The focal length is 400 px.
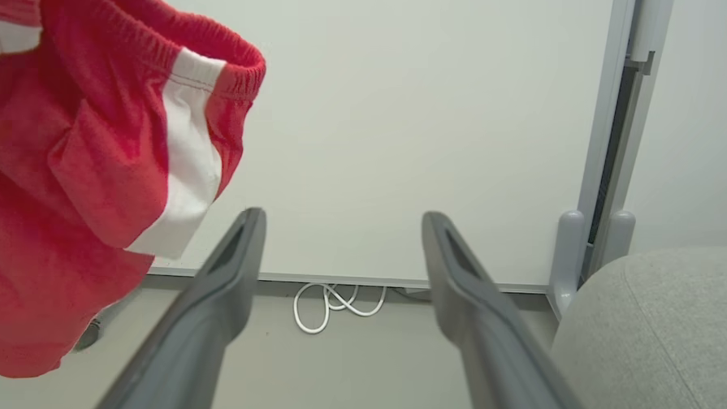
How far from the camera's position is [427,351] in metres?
0.745

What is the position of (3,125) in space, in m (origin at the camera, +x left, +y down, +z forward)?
(0.138, -0.030, 0.141)

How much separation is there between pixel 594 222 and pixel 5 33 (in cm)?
80.4

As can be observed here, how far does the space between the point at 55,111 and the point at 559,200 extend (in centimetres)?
71.2

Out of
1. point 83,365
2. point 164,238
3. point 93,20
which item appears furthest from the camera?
point 83,365

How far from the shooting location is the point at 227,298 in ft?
0.261

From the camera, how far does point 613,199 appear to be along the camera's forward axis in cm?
67.9

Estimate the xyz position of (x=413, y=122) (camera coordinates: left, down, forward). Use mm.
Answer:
(-82, -138, 668)

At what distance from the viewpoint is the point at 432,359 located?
2.386ft

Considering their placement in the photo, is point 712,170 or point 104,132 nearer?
point 104,132

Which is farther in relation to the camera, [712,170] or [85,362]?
[85,362]

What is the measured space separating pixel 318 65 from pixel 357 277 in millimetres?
429

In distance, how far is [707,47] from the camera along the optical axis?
1.833 ft

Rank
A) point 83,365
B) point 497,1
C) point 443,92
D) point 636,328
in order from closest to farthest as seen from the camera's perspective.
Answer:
1. point 636,328
2. point 497,1
3. point 443,92
4. point 83,365

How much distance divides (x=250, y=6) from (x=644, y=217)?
74.6 cm

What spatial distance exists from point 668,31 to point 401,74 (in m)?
0.378

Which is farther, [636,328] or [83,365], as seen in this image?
[83,365]

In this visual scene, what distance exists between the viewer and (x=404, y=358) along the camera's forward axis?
734 mm

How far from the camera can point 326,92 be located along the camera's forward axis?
26.17 inches

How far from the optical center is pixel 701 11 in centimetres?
54.0

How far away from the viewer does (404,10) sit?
59.3 cm

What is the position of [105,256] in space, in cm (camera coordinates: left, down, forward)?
(12.3, 2.5, 18.1)

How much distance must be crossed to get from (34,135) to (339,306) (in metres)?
0.765
